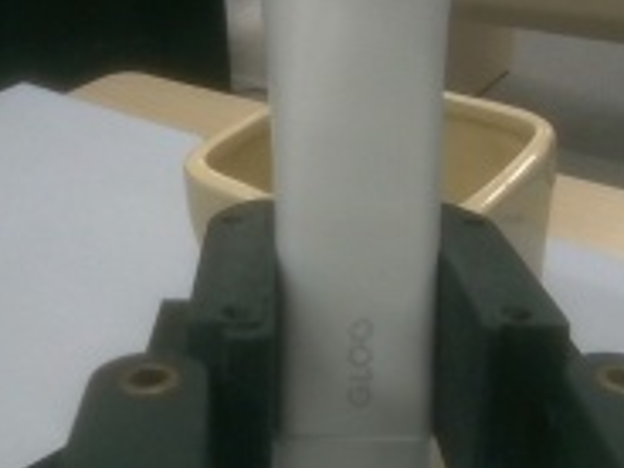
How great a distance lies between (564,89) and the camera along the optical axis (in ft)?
6.86

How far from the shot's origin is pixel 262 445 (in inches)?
2.97

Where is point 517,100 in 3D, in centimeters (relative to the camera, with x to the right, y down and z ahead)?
(56.3, -37.0, 204.8)

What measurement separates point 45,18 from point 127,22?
0.642 ft

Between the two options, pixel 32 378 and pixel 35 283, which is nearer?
pixel 32 378

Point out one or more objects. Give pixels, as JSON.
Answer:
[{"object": "cup", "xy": [500, 164]}]

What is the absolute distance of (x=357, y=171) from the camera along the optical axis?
82mm

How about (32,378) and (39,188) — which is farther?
(39,188)

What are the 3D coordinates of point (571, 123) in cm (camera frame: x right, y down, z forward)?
(66.4, -28.5, 191.8)

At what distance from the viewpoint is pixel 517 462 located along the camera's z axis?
7.6 centimetres

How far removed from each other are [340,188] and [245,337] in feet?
0.07

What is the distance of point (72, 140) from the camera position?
470 mm

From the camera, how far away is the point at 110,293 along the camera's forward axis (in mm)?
335

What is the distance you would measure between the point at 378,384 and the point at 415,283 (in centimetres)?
1.3

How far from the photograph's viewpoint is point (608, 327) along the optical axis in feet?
1.00

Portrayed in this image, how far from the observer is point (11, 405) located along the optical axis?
28.1 centimetres

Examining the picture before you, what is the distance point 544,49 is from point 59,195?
2190 millimetres

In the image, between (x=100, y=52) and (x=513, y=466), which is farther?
(x=100, y=52)
